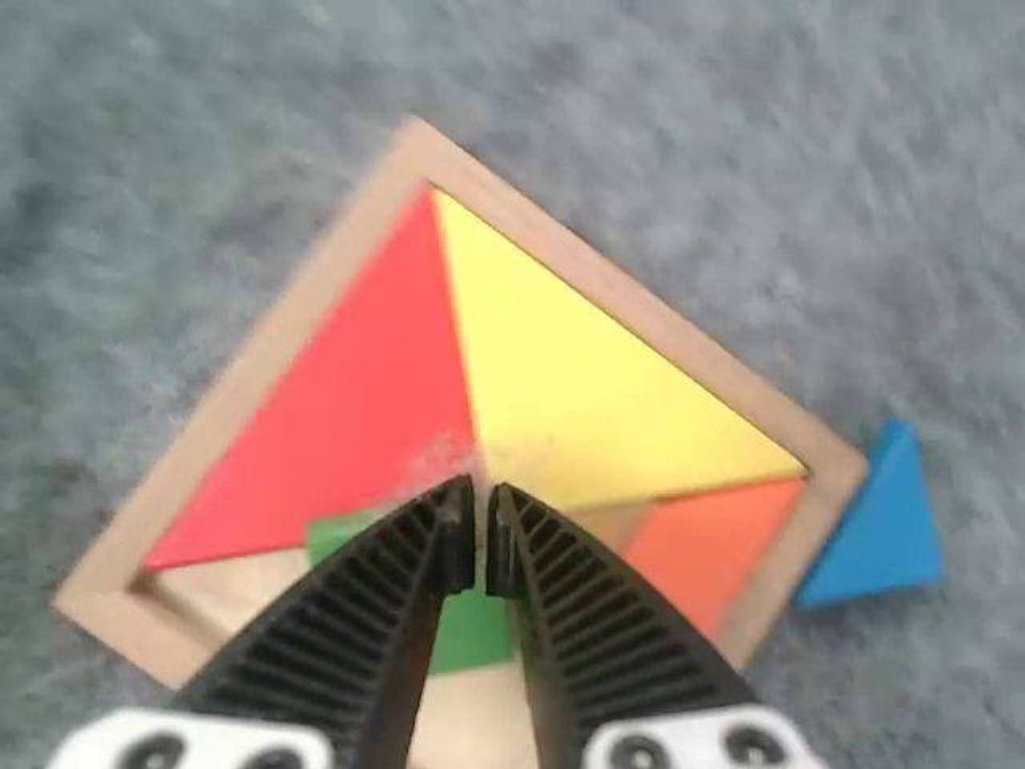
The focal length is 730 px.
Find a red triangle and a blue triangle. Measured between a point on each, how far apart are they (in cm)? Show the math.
Red triangle: pixel (345, 417), depth ≈ 15.2 cm
Blue triangle: pixel (881, 521), depth ≈ 16.5 cm
Gap across the image ≈ 12.1 cm
Depth gap = 16.5 − 15.2 = 1.3 cm
Straight-line distance = √(gap across the image² + depth gap²) = √(12.1² + 1.3²) = 12.2 cm
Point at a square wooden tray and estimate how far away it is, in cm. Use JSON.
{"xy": [257, 361], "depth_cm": 15.1}
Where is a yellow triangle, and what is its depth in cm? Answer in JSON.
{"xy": [593, 385], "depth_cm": 15.8}
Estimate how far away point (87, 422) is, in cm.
15.7
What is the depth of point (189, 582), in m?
0.151
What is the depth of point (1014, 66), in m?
0.186
